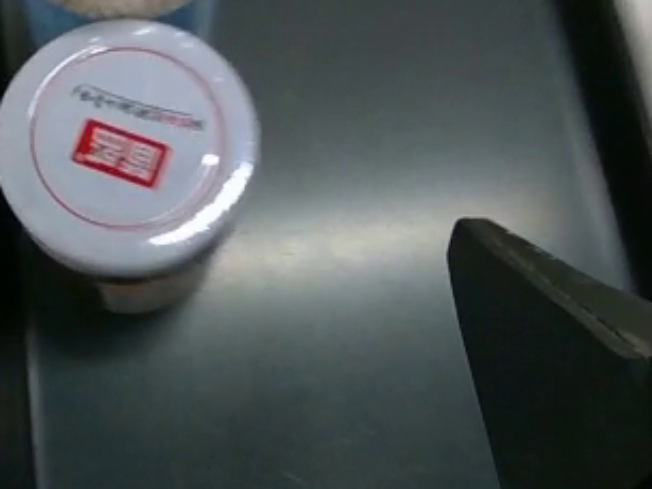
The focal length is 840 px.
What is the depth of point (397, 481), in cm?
27.1
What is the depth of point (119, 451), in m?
0.265
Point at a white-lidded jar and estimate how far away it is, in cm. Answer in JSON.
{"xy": [127, 146], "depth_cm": 19.5}
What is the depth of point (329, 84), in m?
0.310
